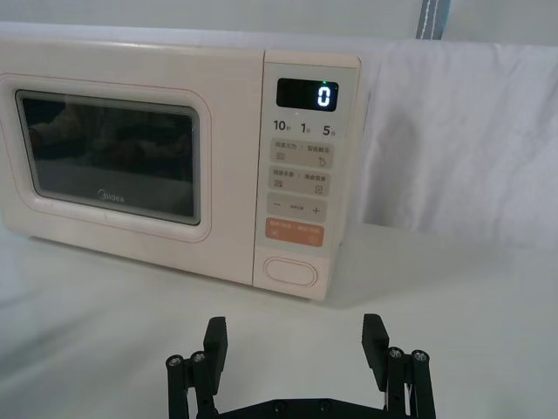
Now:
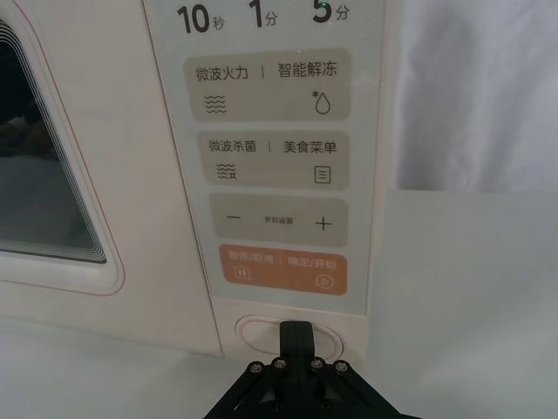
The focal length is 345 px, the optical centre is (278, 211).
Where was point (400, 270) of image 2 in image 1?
[354, 263]
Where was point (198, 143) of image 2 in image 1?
[269, 170]
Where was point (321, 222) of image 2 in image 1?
[315, 209]
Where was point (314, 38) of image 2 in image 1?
[322, 139]
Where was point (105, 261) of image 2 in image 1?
[198, 224]
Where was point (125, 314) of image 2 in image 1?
[201, 256]
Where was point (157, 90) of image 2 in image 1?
[257, 147]
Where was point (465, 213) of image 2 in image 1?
[400, 240]
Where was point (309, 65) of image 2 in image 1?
[319, 148]
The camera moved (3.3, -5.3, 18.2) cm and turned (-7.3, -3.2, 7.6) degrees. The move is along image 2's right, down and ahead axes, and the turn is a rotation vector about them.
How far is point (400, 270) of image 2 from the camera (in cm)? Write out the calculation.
In image 1: (354, 263)
Lens distortion: small
Without the rotation = (354, 263) rotated by (7.3, 3.2, -7.6) degrees = (377, 207)
Disparity in y = 207 - 270 = -63 px
Pixels from centre = 207 - 211 = -4 px
Depth = (focal length · move down - pixels from centre · move ahead) / disparity = (345 · (-5.3) - (-4) · 18.2) / (-63) = (-1828.5 - (-72.8)) / (-63) = -1755.7 / (-63) = 27.9 cm
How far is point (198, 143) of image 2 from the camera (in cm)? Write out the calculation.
In image 1: (269, 170)
Lens distortion: small
Without the rotation = (269, 170) rotated by (7.3, 3.2, -7.6) degrees = (280, 125)
Disparity in x = 280 - 198 = 82 px
Pixels from centre = 280 - 278 = 2 px
Depth = (focal length · move right - pixels from centre · move ahead) / disparity = (345 · 3.3 - 2 · 18.2) / 82 = (1138.5 - 36.4) / 82 = 1102.1 / 82 = 13.4 cm
